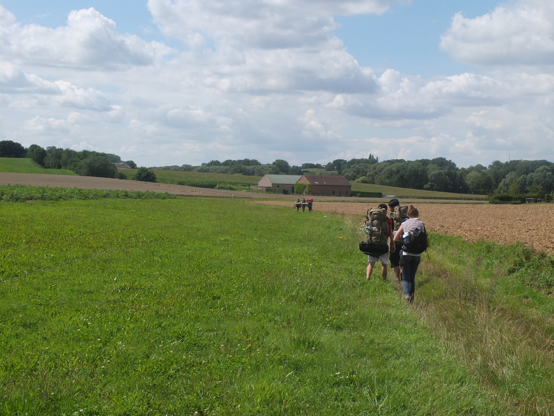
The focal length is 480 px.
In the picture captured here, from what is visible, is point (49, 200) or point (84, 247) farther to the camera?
point (49, 200)

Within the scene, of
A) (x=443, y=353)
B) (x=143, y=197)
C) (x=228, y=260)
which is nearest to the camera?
(x=443, y=353)

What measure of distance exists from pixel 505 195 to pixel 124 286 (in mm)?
80960

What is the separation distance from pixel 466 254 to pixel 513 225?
40.2 feet

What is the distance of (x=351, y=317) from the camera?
26.9 ft

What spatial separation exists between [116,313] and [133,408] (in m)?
3.09

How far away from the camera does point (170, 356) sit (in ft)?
19.4

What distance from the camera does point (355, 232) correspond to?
2338 centimetres

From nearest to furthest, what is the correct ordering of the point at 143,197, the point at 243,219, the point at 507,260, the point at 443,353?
the point at 443,353 < the point at 507,260 < the point at 243,219 < the point at 143,197

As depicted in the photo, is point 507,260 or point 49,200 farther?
point 49,200

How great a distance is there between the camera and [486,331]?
306 inches

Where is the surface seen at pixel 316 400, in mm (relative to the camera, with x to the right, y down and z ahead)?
(428, 2070, 5145)

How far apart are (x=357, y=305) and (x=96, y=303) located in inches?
184

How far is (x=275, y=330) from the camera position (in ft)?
23.8

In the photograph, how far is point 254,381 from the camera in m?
5.38

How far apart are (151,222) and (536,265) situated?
50.8 feet

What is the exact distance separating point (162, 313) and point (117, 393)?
2.75m

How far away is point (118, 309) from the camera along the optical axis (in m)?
7.75

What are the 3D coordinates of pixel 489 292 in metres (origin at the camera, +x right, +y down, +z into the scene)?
(4.62, 1.83, 10.38)

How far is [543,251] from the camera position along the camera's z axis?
1708 cm

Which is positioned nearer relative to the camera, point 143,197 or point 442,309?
point 442,309

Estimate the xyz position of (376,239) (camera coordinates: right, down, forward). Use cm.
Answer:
(239, 74, 1143)

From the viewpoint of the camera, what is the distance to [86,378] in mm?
5121
